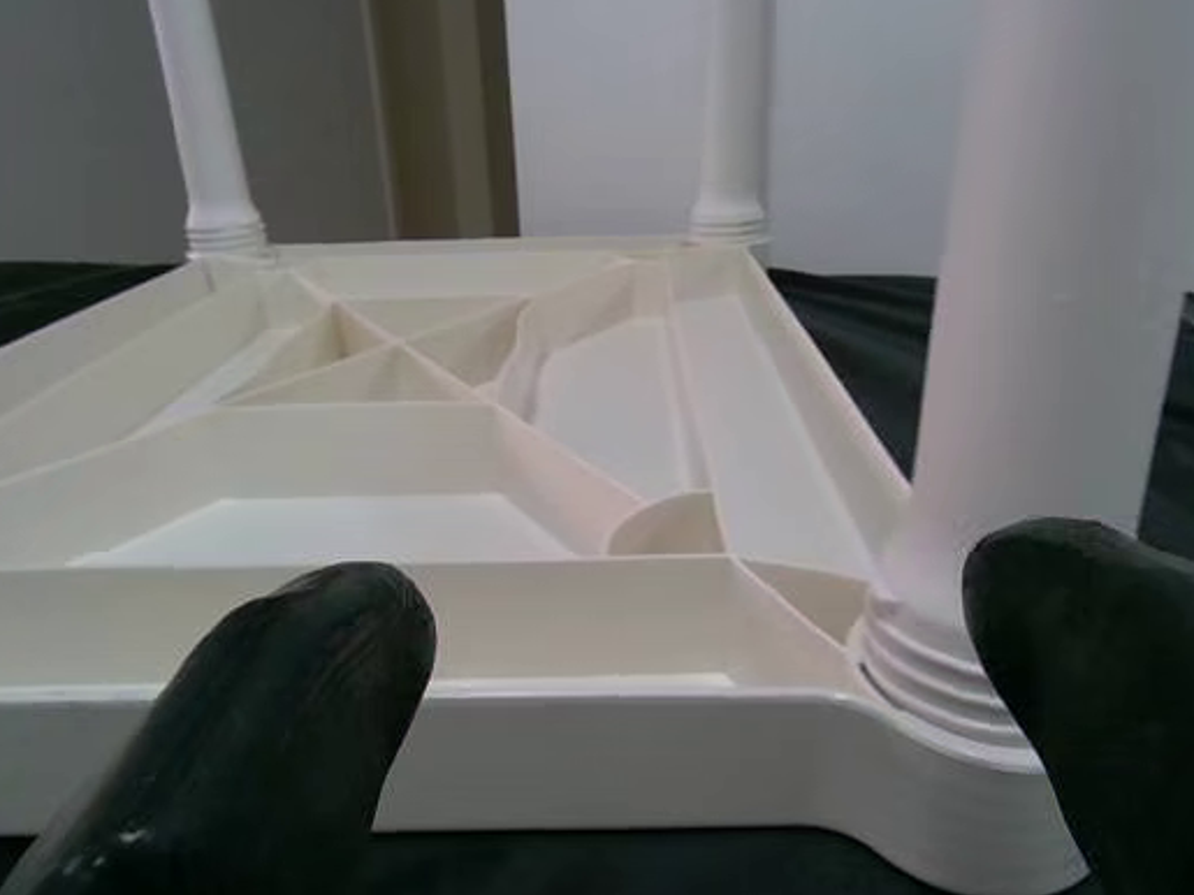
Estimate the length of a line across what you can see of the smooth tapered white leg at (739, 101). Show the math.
True size ≈ 3.5 cm
Edge pixels: (706, 100), (766, 102)
Apparent size = √((766 − 706)² + (102 − 100)²) = 60 px
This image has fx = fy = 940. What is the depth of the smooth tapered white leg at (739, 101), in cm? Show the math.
Distance = focal length × true size ÷ apparent size = 940 × 3.5 ÷ 60 = 54.8 cm
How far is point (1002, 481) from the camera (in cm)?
14.0
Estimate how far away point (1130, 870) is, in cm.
7.4
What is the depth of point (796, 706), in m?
0.163
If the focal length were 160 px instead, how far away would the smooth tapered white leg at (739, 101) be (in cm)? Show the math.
Distance = focal length × true size ÷ apparent size = 160 × 3.5 ÷ 60 = 9.3 cm
